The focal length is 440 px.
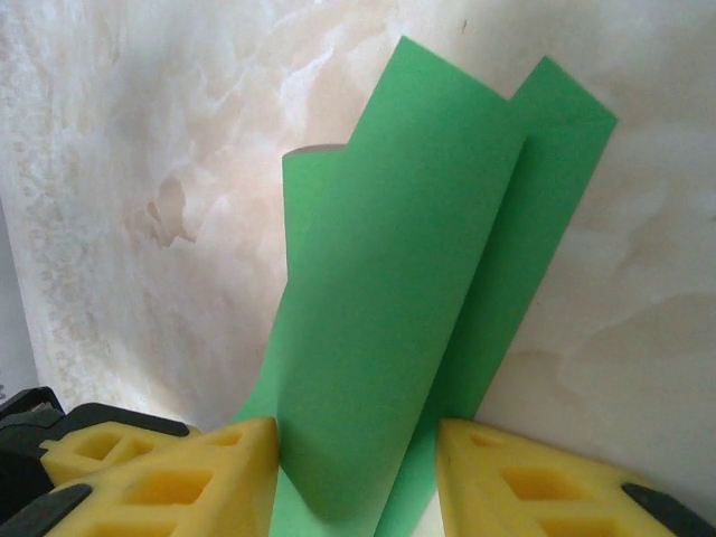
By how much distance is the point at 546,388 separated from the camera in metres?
0.076

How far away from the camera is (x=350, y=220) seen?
0.276ft

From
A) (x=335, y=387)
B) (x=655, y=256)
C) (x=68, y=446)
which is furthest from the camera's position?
(x=68, y=446)

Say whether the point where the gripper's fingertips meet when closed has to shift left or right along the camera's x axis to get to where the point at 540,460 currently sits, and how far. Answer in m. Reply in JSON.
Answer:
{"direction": "right", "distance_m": 0.029}

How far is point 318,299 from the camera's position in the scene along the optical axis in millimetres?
91

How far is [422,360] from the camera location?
3.25 inches

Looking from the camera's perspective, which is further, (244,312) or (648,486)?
(244,312)

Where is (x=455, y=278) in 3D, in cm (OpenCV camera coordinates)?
(1.7, 0.1, 7.7)

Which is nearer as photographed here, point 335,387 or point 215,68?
point 335,387

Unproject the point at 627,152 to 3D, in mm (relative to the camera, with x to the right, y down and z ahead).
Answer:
(38, -17, 62)

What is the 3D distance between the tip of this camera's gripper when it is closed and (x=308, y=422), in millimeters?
12

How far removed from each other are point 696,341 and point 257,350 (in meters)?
0.119

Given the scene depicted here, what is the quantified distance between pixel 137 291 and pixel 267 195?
13.7cm

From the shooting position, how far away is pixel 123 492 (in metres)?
0.062

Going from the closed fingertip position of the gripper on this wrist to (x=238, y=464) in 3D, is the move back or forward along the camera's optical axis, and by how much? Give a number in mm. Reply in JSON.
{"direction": "back", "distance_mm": 24}

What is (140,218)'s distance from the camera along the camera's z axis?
20.4 cm

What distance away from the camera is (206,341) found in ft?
0.573

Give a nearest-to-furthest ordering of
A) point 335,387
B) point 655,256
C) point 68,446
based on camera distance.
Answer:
point 655,256
point 335,387
point 68,446

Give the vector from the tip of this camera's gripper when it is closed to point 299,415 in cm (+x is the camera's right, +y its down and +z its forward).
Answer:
(-1.3, -0.4, 0.3)

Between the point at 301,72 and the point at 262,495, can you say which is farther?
the point at 301,72

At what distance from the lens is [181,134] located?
0.521 feet

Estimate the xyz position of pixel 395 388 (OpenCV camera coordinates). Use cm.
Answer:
(0.7, 2.2, 8.5)

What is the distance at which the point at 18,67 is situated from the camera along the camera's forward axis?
337mm

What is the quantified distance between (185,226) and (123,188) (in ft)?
0.221

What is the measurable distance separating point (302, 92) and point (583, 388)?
0.293ft

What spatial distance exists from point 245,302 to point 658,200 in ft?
0.390

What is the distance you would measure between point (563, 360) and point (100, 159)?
0.804 ft
